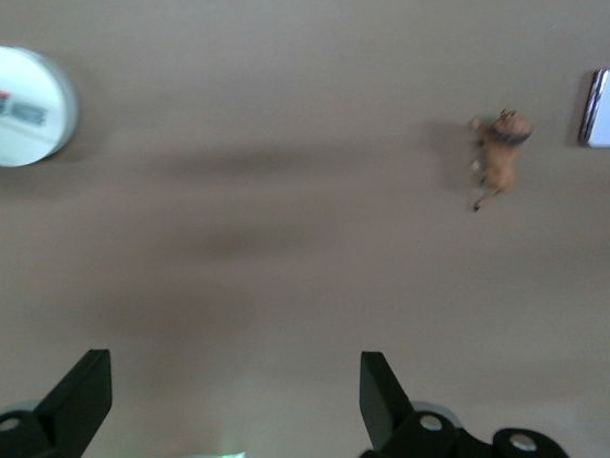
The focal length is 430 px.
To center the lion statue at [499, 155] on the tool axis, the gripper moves 10 inches right and 3 inches up.
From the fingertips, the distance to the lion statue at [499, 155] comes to 16 inches.
